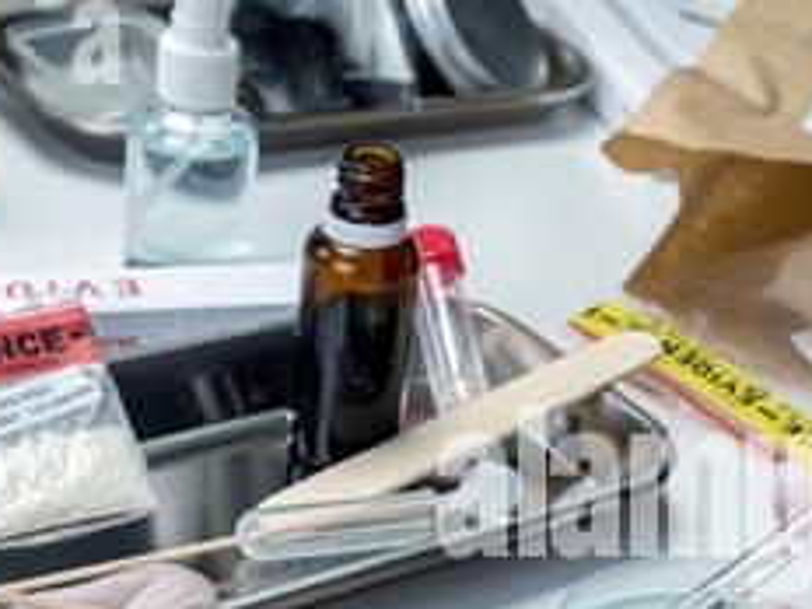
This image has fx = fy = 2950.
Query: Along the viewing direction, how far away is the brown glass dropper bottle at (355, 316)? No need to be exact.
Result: Its depth is about 76 centimetres.
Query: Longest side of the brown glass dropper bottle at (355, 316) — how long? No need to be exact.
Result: Roughly 8 centimetres at its longest.
